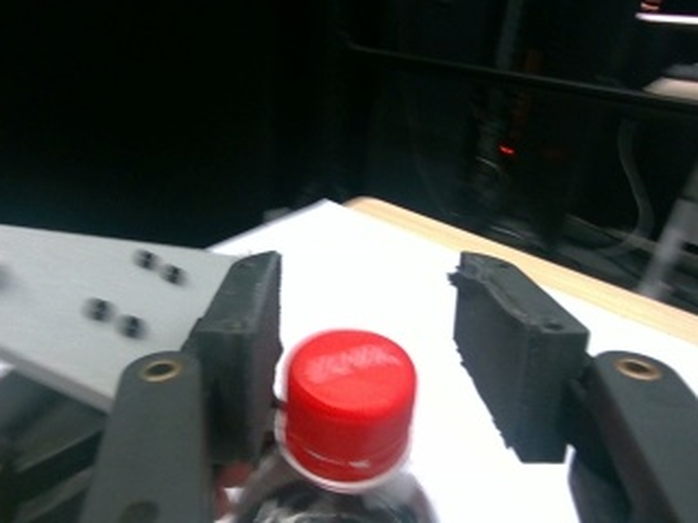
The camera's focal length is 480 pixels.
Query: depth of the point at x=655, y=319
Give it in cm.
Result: Its depth is about 49.8 cm.
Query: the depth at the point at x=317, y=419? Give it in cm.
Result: 10.1 cm.
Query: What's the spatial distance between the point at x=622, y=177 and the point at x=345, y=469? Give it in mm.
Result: roughly 2072 mm
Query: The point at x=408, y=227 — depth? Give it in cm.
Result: 64.2 cm.
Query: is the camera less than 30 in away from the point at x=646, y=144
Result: No.
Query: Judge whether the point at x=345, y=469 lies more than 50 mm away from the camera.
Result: Yes.
